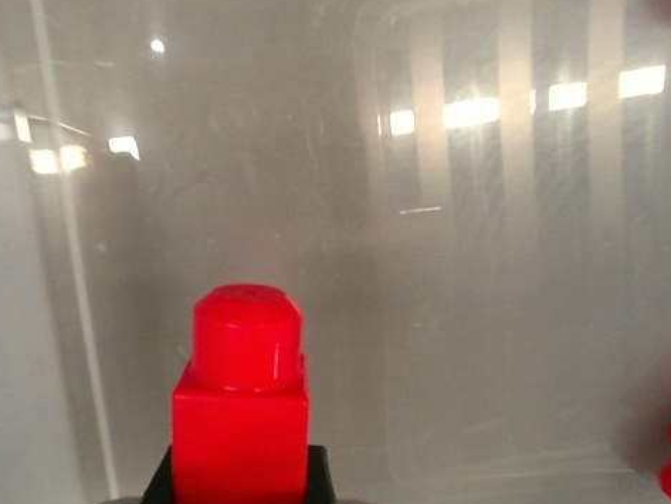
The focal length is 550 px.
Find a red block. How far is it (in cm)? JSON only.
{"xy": [241, 405], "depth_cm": 12.2}
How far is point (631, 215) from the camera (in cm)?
21.4
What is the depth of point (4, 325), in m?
0.214
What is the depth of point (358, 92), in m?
0.200
